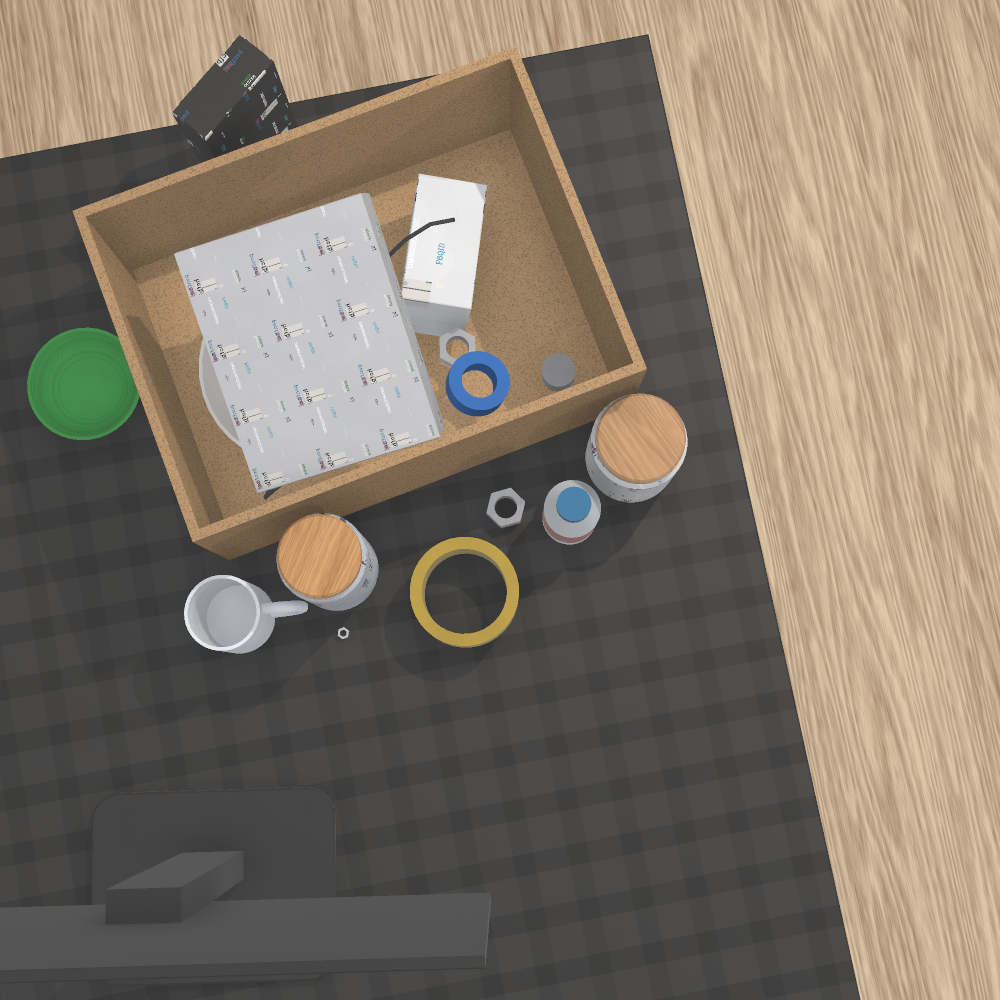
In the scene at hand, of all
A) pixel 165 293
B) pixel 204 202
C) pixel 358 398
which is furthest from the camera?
pixel 165 293

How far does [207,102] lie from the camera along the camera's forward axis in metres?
1.311

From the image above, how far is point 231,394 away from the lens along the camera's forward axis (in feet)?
4.221

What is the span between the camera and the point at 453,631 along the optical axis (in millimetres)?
1442

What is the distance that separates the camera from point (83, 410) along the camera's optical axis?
1.465 metres

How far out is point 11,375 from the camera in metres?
1.474

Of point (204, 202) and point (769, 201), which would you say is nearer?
point (204, 202)

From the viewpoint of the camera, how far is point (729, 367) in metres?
2.387

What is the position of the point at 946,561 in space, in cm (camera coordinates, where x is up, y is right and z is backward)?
(-9.2, 66.9, -234.9)

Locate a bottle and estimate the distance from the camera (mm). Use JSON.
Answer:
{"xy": [571, 512], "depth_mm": 1350}

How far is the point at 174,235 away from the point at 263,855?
569 mm

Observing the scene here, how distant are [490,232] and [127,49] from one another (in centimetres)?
121.5

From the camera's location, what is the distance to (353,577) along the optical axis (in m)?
1.301

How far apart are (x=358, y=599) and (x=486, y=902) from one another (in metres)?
0.317

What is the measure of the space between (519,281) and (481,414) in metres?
0.159

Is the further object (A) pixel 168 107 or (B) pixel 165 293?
(A) pixel 168 107

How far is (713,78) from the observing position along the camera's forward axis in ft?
8.020

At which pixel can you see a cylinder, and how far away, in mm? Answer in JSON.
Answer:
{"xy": [558, 372], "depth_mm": 1445}

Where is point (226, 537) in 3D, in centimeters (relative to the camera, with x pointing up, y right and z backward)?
(-3.2, -23.1, -132.2)
